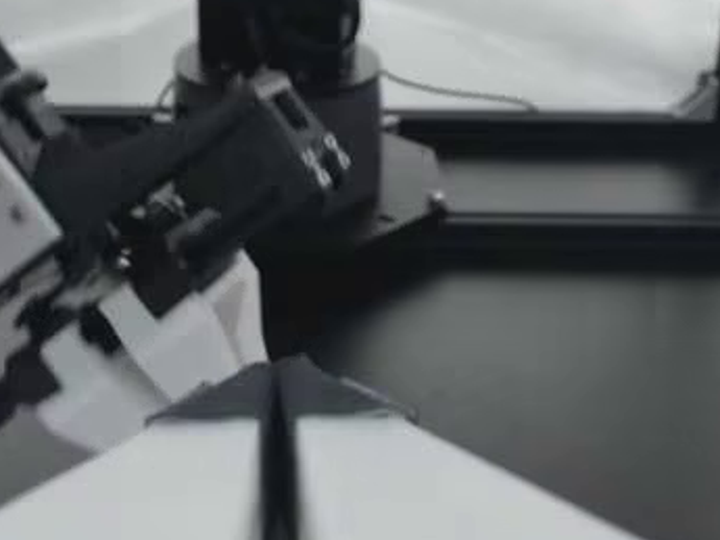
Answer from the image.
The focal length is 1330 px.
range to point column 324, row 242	738 mm
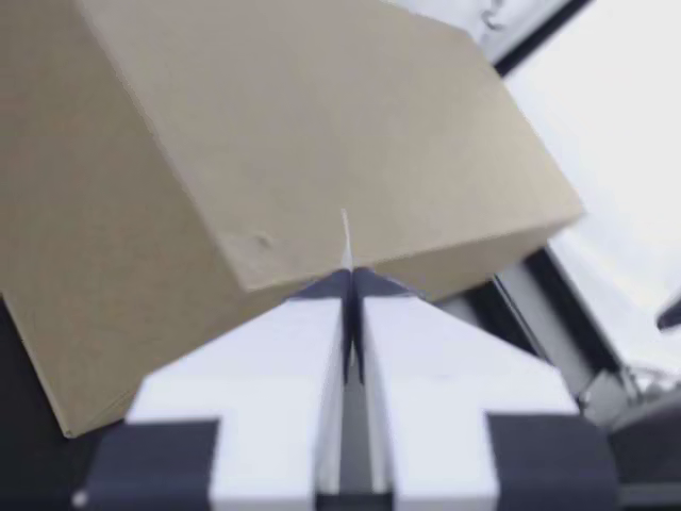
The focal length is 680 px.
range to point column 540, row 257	734 mm
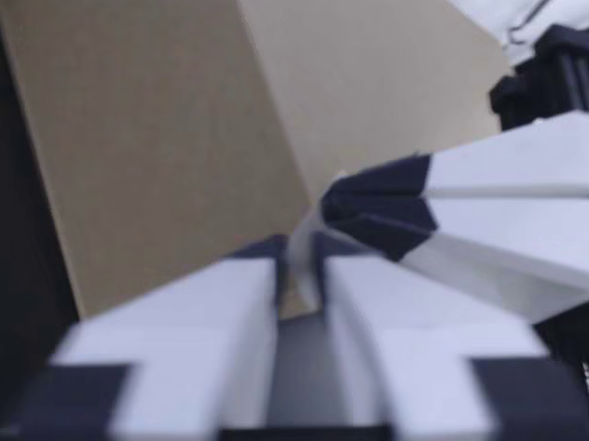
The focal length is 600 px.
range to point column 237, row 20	190 mm
